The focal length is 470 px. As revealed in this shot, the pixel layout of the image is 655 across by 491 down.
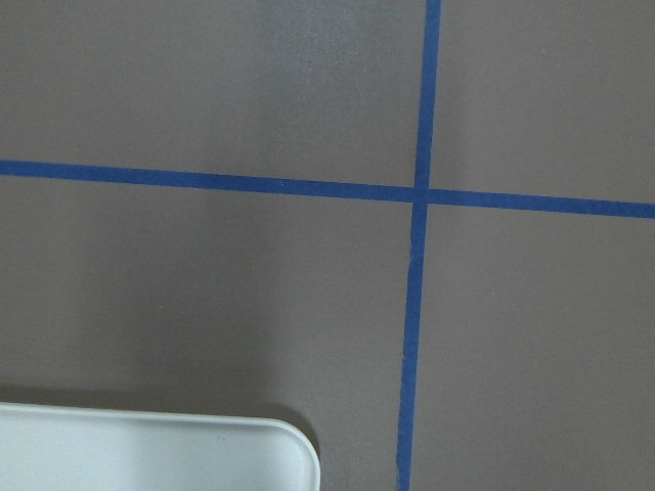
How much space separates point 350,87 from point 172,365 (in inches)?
8.58

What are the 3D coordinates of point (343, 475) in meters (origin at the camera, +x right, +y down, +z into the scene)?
(0.010, 0.154, 0.314)

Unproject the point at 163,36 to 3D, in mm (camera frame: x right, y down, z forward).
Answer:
(-107, -136, 308)

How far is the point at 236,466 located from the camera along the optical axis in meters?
0.31

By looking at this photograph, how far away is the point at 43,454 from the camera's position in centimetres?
30.4

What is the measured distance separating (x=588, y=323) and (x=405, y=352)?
0.13m

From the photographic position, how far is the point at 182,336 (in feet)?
1.02

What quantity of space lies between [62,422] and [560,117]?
0.38 meters

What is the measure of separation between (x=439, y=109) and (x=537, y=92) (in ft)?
0.22

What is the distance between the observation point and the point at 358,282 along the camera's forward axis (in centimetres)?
31.4

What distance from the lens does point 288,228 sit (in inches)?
12.29

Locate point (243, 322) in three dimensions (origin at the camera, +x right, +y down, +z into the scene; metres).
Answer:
(-0.056, 0.052, 0.312)

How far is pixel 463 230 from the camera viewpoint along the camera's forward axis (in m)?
0.32

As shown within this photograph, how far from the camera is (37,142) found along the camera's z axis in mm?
306

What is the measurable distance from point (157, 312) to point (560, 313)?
0.883ft

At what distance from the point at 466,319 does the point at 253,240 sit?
0.15 metres

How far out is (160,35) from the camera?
30.8 centimetres

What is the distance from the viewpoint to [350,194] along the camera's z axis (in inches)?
12.33
